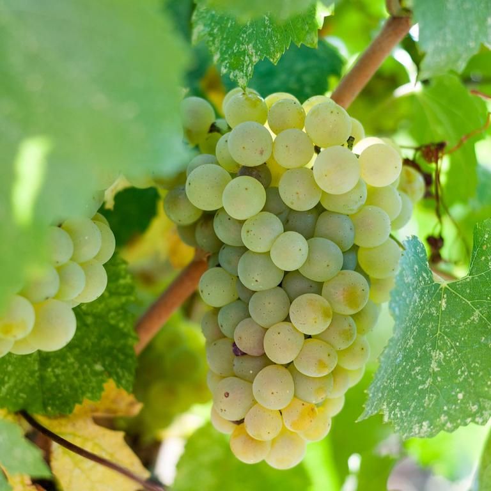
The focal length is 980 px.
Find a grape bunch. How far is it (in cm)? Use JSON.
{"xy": [287, 259], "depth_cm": 32.1}
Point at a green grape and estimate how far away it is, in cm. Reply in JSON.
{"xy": [336, 170], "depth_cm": 32.0}
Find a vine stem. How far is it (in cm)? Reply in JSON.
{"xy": [371, 60], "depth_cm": 41.1}
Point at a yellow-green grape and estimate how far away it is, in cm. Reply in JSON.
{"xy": [346, 292], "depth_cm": 32.8}
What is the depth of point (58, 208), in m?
0.238
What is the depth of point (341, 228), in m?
0.332
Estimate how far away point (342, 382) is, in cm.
34.2
